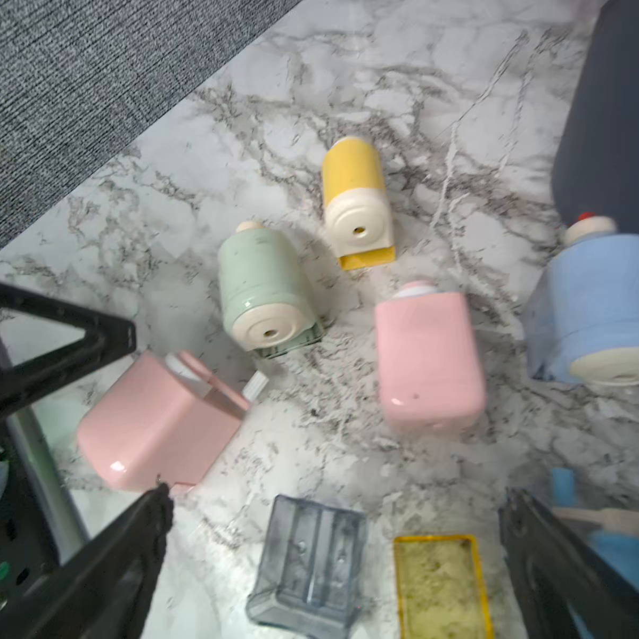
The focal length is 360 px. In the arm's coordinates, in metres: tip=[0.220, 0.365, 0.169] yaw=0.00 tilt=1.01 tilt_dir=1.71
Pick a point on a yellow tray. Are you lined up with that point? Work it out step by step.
Yellow tray: pixel (441, 586)
Spot straight below the gripper: (389, 528)
Gap right in the picture ~ 0.028 m
Gap up in the picture ~ -0.027 m
Picture right, in the arm's axes = (cos(yaw), sin(yaw)) = (cos(0.00), sin(0.00)) = (1.000, 0.000)
Picture up, in the arm's axes = (-sin(yaw), cos(yaw)) = (0.000, 1.000)
Move = gap right * picture right + gap up * picture up = 0.028 * (1.000, 0.000) + (-0.027) * (0.000, 1.000) = (0.028, -0.027) m
New position = tip + move = (0.220, 0.365) + (0.028, -0.027) = (0.248, 0.338) m
Length of the move = sqrt(0.028**2 + (-0.027)**2) = 0.039 m
Lined up (within 0.02 m)? 0.039 >= 0.02, so no
